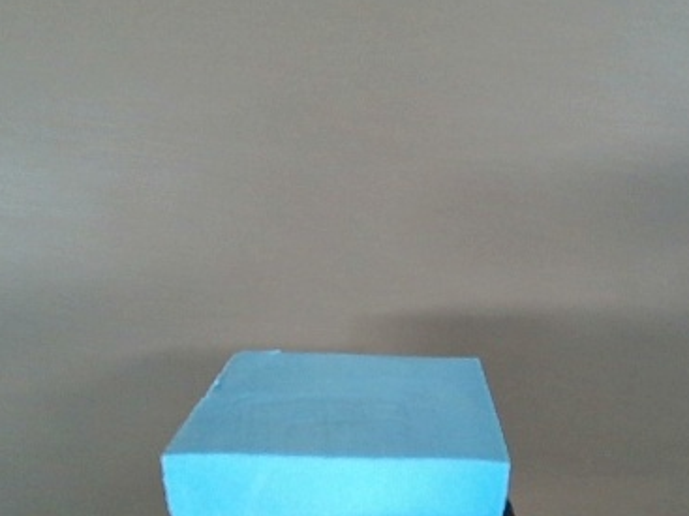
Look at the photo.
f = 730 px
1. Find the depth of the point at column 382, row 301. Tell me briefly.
The point at column 382, row 301 sits 25.4 cm from the camera.
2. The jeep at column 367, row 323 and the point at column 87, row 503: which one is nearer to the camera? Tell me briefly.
I can't find the jeep in this picture.
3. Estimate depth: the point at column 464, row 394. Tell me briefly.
The estimated depth of the point at column 464, row 394 from the camera is 14.6 cm.
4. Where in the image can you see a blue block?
column 336, row 477
